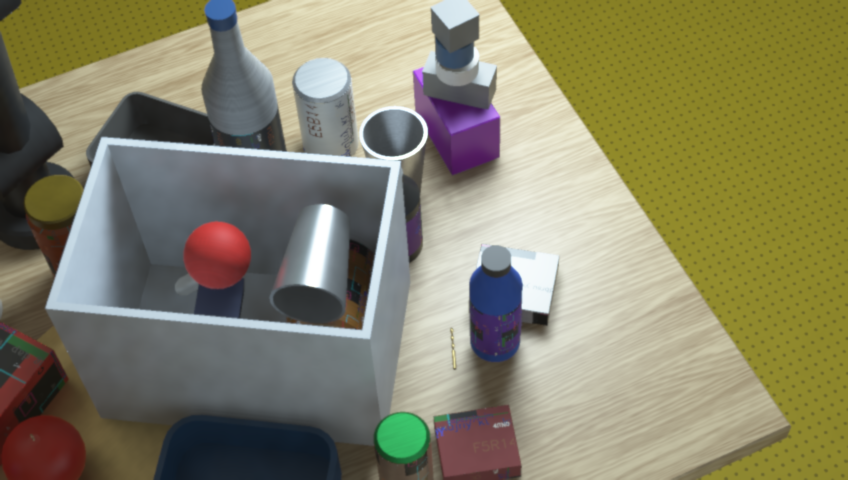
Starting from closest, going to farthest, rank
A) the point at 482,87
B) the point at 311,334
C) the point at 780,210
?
the point at 311,334
the point at 482,87
the point at 780,210

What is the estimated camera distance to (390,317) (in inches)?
53.53

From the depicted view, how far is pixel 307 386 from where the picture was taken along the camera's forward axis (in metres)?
1.314

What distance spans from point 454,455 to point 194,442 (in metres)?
0.268

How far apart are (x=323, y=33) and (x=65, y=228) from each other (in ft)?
1.547

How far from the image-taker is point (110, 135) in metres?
1.596

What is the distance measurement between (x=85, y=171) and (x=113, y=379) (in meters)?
0.355

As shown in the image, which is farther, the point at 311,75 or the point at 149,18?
the point at 149,18

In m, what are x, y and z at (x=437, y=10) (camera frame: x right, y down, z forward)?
(0.014, -0.244, 1.457)

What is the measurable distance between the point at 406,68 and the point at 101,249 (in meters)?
0.493

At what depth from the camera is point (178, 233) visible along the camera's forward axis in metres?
1.476

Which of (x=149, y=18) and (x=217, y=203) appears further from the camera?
(x=149, y=18)

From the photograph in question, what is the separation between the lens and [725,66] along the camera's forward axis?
113.64 inches

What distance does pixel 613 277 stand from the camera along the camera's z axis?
150.9 cm

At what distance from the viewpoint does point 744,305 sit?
8.389 ft

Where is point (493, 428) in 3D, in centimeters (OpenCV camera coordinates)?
(7.0, 19.0, 138.1)

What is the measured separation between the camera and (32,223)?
1.414 meters
